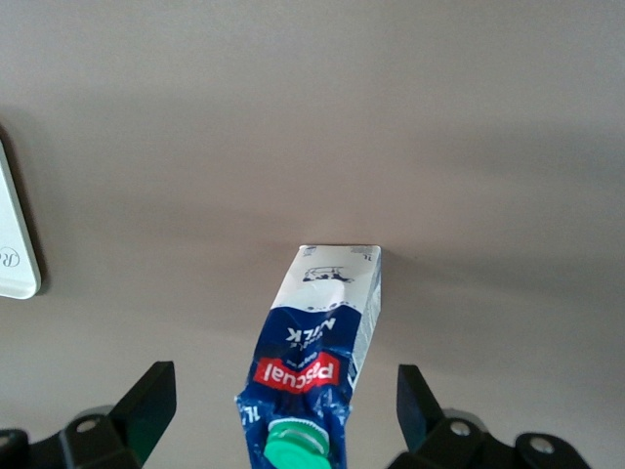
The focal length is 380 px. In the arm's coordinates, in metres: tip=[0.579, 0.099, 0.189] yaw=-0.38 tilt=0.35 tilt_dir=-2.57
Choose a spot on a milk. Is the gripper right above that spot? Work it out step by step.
Milk: at (317, 342)
Spot straight below the gripper: (344, 220)
Error right in the picture ≈ 0.002 m
Error up in the picture ≈ -0.022 m
Picture right, in the arm's axes = (cos(yaw), sin(yaw)) = (cos(-0.38), sin(-0.38)) = (0.929, -0.371)
Picture up, in the arm's axes = (-sin(yaw), cos(yaw)) = (0.371, 0.929)
Move = error right * picture right + error up * picture up = 0.002 * (0.929, -0.371) + (-0.022) * (0.371, 0.929) = (-0.006, -0.021) m
New position = tip + move = (0.579, 0.099) + (-0.006, -0.021) = (0.573, 0.078) m
Distance to move = sqrt((-0.006)^2 + (-0.021)^2) = 0.022 m
Lined up (within 0.02 m)? 0.022 >= 0.02, so no
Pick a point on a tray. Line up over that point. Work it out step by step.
Tray: at (14, 244)
Spot straight below the gripper: (344, 220)
Error right in the picture ≈ -0.385 m
Error up in the picture ≈ -0.058 m
Picture right, in the arm's axes = (cos(yaw), sin(yaw)) = (cos(-0.38), sin(-0.38)) = (0.929, -0.371)
Picture up, in the arm's axes = (-sin(yaw), cos(yaw)) = (0.371, 0.929)
Move = error right * picture right + error up * picture up = -0.385 * (0.929, -0.371) + (-0.058) * (0.371, 0.929) = (-0.379, 0.089) m
New position = tip + move = (0.579, 0.099) + (-0.379, 0.089) = (0.200, 0.188) m
Distance to move = sqrt((-0.379)^2 + 0.089^2) = 0.389 m
Lined up before the move (within 0.02 m)? 0.389 >= 0.02, so no
